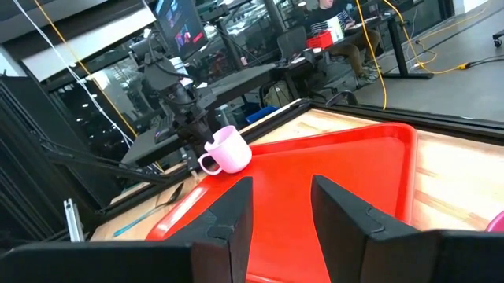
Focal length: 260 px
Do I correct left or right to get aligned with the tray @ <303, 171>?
right
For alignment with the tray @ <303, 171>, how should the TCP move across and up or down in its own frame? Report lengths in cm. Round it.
right 8 centimetres, down 17 centimetres
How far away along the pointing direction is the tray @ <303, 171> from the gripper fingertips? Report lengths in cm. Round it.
35 centimetres
